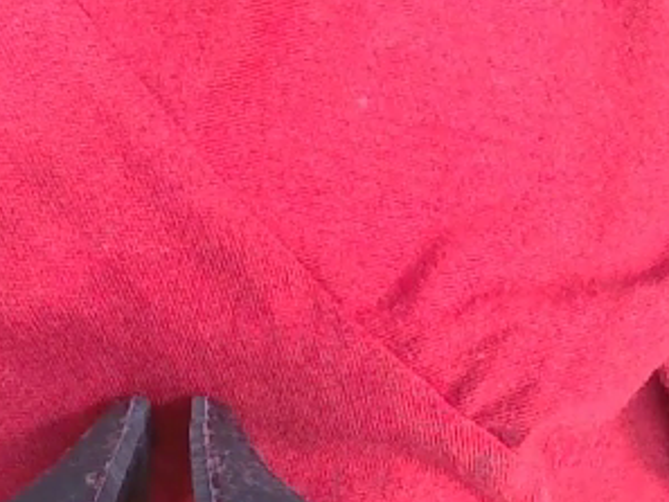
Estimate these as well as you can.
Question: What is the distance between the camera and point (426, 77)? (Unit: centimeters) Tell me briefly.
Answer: Close to 15.3 centimeters.

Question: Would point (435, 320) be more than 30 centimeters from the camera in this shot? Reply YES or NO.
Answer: NO

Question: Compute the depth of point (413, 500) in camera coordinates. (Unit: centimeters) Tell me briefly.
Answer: Looks like 15.6 centimeters.

